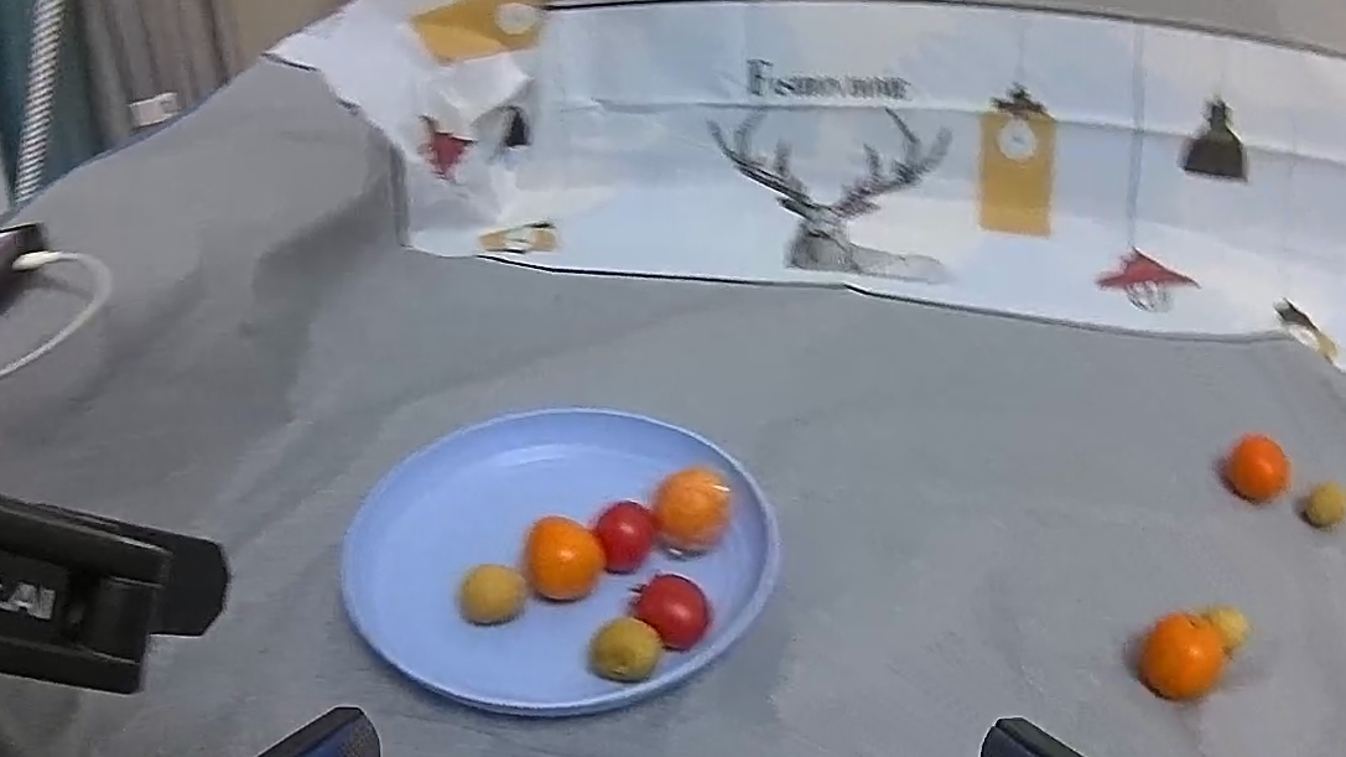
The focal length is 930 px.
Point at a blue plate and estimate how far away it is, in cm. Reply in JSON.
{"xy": [458, 502], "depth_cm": 45.6}
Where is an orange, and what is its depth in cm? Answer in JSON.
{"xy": [562, 551], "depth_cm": 40.0}
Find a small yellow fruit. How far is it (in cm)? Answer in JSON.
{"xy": [493, 591], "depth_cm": 39.3}
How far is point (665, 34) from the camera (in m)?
0.687
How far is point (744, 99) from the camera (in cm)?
70.4
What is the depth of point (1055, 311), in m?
0.601
